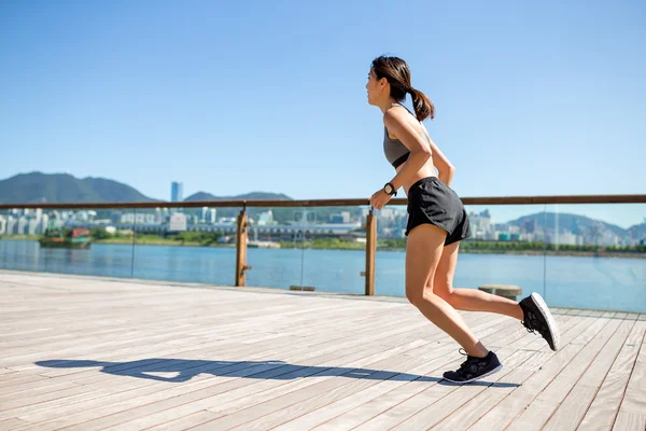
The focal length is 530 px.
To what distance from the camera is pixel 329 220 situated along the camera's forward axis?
568 cm

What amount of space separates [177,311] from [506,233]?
2.94 metres

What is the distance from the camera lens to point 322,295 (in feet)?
17.3

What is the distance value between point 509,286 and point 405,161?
3201mm

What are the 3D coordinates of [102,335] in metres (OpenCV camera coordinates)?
(-1.13, 0.61, 2.73)

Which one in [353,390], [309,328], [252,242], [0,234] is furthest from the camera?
[0,234]

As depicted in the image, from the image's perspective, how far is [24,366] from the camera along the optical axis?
2021 millimetres

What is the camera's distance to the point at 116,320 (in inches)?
127

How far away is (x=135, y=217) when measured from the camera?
6562mm

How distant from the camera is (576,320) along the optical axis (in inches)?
151

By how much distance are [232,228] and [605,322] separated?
152 inches

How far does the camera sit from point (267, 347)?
2549 millimetres

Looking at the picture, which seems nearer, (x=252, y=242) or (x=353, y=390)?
(x=353, y=390)

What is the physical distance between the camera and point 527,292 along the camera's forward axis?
183 inches

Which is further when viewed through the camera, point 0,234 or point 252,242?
point 0,234

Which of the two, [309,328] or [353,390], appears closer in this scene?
[353,390]

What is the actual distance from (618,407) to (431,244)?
2.50 feet

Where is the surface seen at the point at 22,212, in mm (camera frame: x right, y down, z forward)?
(-4322, -39, 7668)

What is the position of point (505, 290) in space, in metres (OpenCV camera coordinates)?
(1.60, 0.66, 4.68)

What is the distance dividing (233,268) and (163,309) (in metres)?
2.19

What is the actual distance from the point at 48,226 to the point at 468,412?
706 cm

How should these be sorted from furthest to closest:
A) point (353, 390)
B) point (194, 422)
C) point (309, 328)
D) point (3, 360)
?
point (309, 328)
point (3, 360)
point (353, 390)
point (194, 422)

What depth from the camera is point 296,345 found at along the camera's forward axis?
8.61 ft
